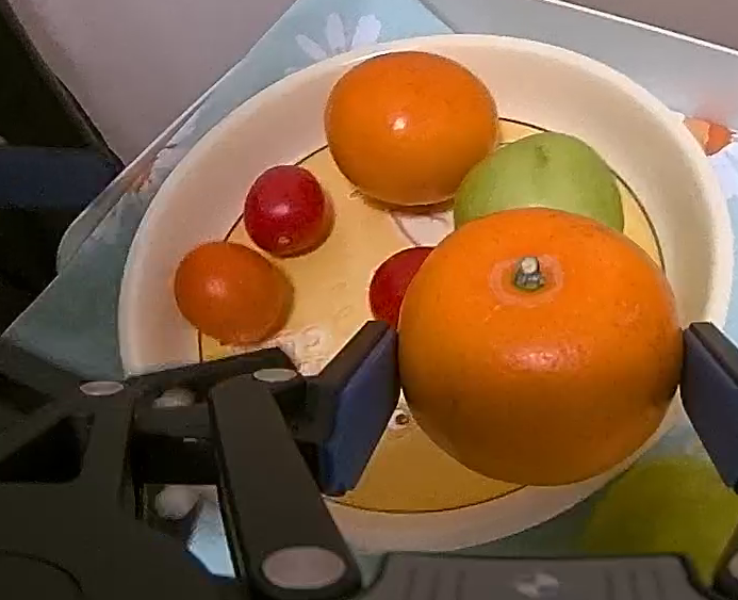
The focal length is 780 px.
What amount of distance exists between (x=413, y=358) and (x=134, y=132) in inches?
30.86

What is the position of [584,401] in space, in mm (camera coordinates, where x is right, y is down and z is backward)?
(33, 16, -121)

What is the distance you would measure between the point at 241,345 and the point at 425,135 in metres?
0.09

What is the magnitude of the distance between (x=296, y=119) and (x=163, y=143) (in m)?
0.05

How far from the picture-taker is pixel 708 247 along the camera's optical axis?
0.22 meters

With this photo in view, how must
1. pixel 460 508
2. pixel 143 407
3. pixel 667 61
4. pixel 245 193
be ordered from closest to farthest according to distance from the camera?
pixel 143 407, pixel 460 508, pixel 667 61, pixel 245 193

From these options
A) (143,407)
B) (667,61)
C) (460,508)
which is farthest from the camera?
(667,61)

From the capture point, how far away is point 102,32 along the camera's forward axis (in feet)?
2.47

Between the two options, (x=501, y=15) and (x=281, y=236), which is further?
(x=501, y=15)

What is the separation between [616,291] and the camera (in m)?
0.12

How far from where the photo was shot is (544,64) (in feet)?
0.92

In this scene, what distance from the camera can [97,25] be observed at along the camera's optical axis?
0.74 m

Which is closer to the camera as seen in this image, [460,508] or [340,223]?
[460,508]

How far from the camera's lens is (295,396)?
0.11 metres

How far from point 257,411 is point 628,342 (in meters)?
0.06

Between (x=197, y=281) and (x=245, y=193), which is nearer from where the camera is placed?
(x=197, y=281)

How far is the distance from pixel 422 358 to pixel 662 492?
80 millimetres

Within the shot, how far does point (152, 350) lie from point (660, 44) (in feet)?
0.70

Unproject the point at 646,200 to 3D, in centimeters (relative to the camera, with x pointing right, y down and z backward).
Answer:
(9.5, -3.3, -25.9)

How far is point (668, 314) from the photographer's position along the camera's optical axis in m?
0.13

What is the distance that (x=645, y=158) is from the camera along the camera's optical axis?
258 mm

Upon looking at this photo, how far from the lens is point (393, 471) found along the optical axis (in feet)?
0.78

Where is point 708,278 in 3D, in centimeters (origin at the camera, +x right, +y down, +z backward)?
(9.8, -0.4, -21.6)
